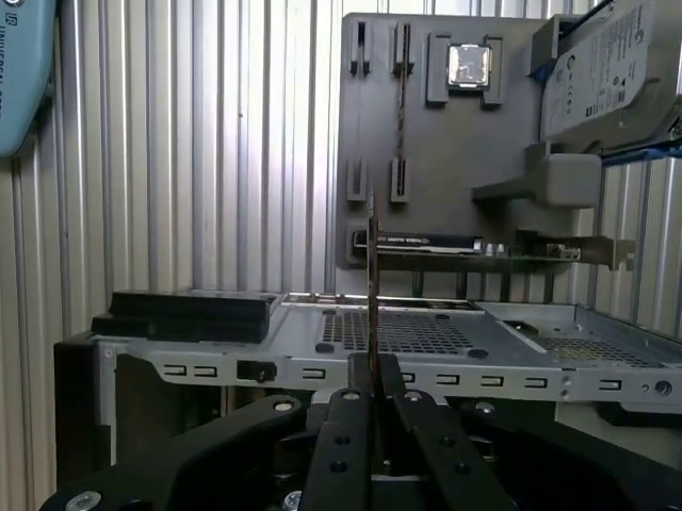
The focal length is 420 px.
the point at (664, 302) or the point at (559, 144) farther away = point at (664, 302)
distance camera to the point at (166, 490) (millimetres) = 79
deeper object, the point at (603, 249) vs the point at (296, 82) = point at (296, 82)
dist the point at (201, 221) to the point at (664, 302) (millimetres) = 420
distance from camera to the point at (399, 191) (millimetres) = 339
